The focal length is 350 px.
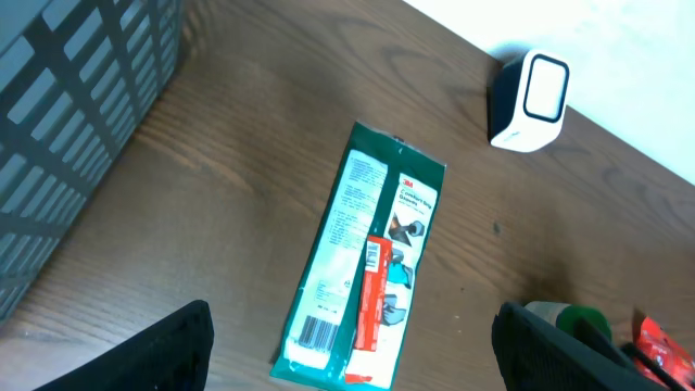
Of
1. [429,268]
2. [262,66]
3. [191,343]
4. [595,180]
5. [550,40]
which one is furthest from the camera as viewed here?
[595,180]

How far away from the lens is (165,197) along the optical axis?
1.157ft

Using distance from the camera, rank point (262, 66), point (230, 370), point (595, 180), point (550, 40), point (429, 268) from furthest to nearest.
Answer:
point (595, 180), point (550, 40), point (429, 268), point (262, 66), point (230, 370)

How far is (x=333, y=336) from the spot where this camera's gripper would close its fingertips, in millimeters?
299

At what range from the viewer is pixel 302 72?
43.4 cm

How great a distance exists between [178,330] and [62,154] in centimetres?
20.5

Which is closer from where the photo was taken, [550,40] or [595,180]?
[550,40]

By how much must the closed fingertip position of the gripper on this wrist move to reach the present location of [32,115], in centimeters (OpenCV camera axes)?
(-15.5, -7.3, 7.6)

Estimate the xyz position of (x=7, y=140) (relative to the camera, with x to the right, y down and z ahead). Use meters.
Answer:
(-0.160, -0.026, 0.163)

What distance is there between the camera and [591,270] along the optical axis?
1.800ft

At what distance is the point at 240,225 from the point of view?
1.225 feet

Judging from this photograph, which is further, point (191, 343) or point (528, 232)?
point (528, 232)

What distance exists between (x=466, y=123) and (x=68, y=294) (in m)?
0.504

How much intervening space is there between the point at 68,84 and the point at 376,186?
304mm

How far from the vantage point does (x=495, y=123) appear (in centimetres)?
51.0

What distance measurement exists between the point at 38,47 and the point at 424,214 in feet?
1.255

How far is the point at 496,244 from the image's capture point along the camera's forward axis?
1.610ft

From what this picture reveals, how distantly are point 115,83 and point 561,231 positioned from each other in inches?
23.18

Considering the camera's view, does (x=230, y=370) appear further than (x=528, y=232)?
No

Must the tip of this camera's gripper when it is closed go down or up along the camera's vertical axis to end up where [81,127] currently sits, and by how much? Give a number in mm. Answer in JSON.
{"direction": "up", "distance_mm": 77}

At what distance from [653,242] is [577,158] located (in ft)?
0.710

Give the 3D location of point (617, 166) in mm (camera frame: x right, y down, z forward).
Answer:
(476, -51, 622)

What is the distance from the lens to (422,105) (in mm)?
491

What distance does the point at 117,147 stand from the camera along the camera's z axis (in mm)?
305

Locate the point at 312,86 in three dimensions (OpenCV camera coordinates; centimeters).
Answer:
(-4.7, -13.5, 43.5)

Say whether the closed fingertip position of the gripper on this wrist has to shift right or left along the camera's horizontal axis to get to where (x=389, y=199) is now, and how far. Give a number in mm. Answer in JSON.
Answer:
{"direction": "right", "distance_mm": 48}

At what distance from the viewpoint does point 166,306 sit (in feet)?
1.098
